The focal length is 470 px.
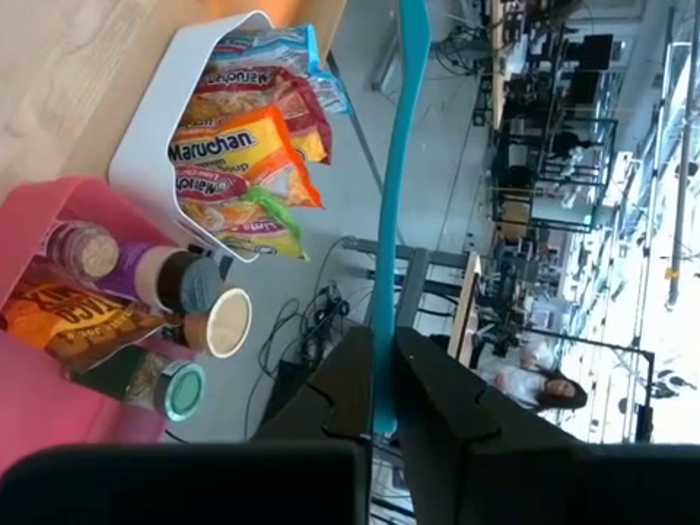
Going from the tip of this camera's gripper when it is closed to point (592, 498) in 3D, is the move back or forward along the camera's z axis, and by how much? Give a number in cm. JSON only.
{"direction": "back", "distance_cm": 7.4}

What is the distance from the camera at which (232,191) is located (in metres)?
0.337

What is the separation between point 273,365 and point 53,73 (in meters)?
2.248

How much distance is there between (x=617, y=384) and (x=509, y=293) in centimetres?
124.0

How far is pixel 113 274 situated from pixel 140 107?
0.488 feet

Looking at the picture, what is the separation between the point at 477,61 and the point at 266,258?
2001mm

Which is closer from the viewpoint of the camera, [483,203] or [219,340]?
[219,340]

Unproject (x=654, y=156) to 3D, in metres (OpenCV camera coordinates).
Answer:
(2.766, -0.963, 4.362)

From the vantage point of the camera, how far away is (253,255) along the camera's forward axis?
17.59 inches

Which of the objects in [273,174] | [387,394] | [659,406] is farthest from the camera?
[659,406]

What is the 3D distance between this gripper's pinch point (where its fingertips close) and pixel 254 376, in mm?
2299

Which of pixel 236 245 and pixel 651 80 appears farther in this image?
pixel 651 80

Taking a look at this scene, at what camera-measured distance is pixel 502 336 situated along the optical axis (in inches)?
120.99

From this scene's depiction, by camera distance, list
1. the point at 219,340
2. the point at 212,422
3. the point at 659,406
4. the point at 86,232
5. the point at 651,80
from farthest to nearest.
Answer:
1. the point at 651,80
2. the point at 659,406
3. the point at 212,422
4. the point at 219,340
5. the point at 86,232

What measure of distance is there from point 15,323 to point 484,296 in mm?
3068

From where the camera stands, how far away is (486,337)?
308.6 centimetres

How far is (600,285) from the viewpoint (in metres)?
4.279

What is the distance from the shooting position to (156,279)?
32.8cm

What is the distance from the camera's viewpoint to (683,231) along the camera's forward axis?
408.7 centimetres

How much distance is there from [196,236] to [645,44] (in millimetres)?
5413

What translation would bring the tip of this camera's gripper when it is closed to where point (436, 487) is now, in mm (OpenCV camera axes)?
(6, 13, -41)

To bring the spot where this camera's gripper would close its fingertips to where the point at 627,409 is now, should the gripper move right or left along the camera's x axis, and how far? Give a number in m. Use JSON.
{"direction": "right", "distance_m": 2.049}

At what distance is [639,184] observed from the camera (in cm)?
441.0

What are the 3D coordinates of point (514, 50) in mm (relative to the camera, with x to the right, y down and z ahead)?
(981, -1272, 2853)

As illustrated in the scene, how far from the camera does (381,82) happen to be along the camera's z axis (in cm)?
306.7

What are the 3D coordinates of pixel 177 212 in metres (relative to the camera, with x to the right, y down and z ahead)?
(-0.132, -0.038, 0.355)

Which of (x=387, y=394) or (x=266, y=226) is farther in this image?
(x=266, y=226)
